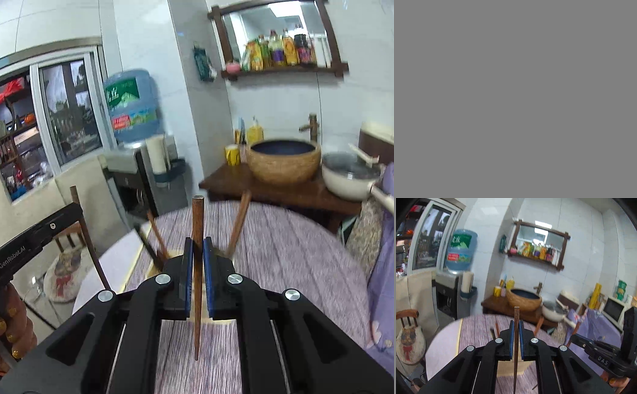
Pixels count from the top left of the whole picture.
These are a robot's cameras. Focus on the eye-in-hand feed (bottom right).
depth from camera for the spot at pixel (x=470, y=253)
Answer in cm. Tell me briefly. Depth: 68.1 centimetres.
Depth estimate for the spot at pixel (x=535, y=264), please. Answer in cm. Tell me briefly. 109.7 centimetres, roughly.
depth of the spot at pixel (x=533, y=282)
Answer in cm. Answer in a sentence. I'd say 116.7 centimetres.
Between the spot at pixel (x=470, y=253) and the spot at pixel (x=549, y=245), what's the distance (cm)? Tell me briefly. About 90.6 centimetres.
